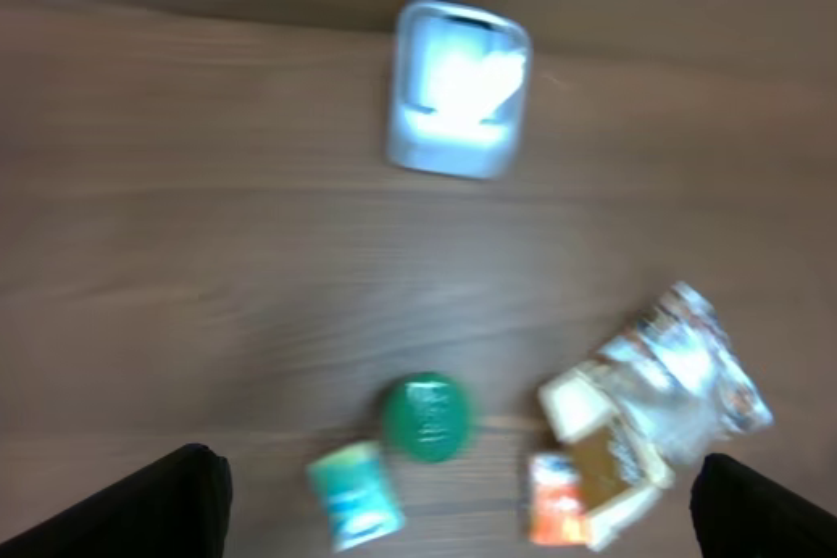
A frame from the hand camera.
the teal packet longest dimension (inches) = 2.9
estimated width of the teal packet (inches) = 2.0
